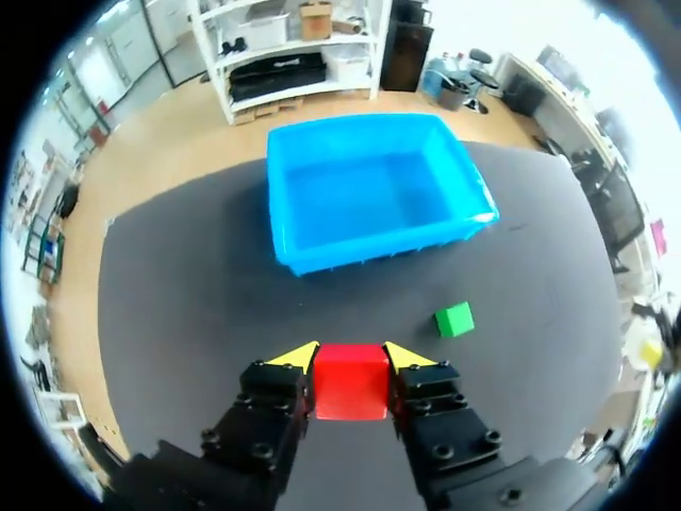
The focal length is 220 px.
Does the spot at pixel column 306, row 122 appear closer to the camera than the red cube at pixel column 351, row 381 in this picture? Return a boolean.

False

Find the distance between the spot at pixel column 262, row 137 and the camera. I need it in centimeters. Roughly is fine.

Its depth is about 123 centimeters.

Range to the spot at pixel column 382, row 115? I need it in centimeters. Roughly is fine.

Looks like 23 centimeters.

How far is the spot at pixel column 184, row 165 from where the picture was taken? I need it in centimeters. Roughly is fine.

116 centimeters from the camera.

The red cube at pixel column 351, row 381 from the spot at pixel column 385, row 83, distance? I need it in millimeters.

About 2021 millimeters apart.

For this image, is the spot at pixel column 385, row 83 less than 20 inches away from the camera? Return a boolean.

False

